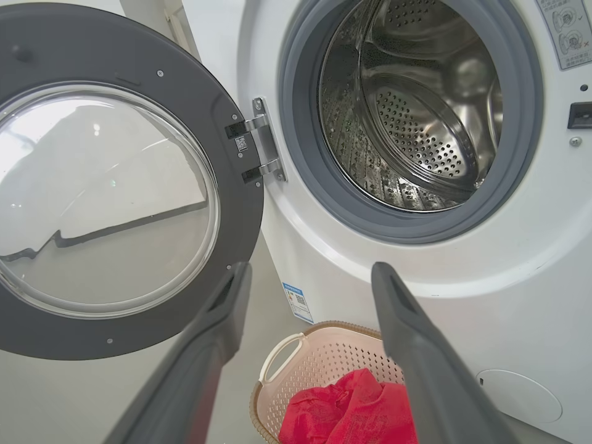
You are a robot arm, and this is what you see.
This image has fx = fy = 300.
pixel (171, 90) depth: 37.4 cm
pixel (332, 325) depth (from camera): 50.1 cm
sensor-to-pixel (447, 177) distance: 59.8 cm
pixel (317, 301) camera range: 59.4 cm
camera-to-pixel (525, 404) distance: 37.2 cm
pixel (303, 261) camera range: 55.6 cm
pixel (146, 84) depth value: 35.7 cm
